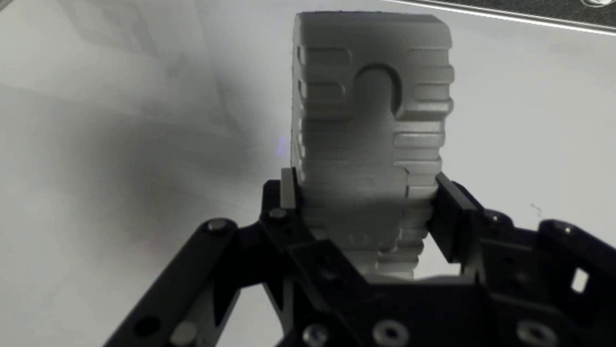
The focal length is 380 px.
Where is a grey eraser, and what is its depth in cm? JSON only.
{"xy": [374, 138], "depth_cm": 14.3}
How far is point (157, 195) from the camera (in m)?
0.473
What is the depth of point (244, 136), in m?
0.525
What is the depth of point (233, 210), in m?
0.460
